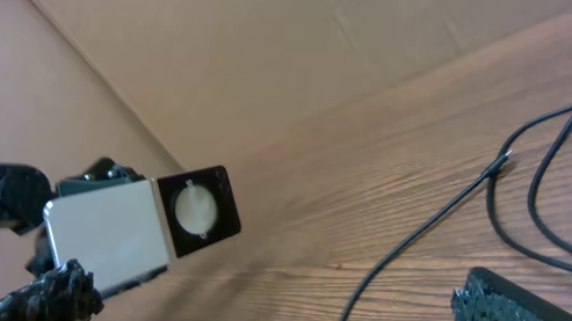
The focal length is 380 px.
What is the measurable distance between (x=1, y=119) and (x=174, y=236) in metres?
0.83

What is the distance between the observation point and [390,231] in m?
0.38

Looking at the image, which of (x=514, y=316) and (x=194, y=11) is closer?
(x=514, y=316)

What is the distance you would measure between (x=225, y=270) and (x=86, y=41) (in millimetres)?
759

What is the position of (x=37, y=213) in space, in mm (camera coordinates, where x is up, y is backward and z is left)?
(-53, -371, 247)

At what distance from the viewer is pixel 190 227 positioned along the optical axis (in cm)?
32.8

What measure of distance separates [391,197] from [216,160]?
0.66 metres

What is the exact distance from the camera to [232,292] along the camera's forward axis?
0.47m

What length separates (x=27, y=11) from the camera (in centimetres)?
97.6

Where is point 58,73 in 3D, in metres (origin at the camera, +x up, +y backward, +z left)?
(0.235, -0.994, 0.613)

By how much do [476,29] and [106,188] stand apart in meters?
0.52

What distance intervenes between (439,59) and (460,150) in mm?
241

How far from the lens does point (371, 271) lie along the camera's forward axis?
1.132ft

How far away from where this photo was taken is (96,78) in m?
1.06

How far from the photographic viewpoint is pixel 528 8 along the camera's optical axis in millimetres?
491

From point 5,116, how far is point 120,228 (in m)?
0.83

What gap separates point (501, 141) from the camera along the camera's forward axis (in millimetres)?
369

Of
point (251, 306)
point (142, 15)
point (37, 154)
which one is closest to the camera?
point (251, 306)

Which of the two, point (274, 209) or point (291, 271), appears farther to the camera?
point (274, 209)

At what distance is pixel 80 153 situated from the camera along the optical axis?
98.8 cm

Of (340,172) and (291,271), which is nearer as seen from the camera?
(291,271)

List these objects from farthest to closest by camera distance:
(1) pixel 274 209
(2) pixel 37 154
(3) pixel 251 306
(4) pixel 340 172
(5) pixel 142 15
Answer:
(2) pixel 37 154
(5) pixel 142 15
(1) pixel 274 209
(4) pixel 340 172
(3) pixel 251 306

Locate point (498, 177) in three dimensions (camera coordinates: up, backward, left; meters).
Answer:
(-0.015, -0.338, -0.190)
